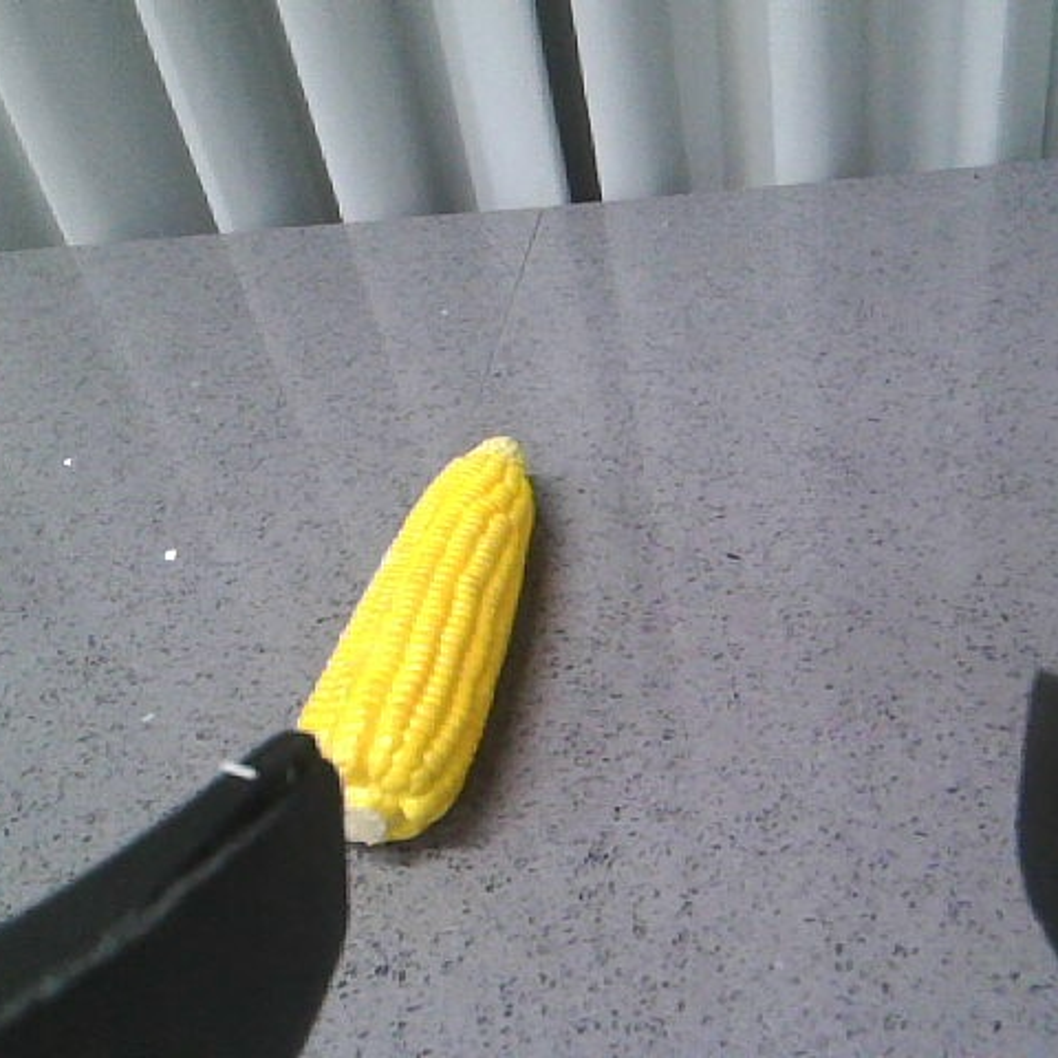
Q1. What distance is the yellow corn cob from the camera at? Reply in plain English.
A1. From where the picture was taken, the yellow corn cob is about 30.6 cm away.

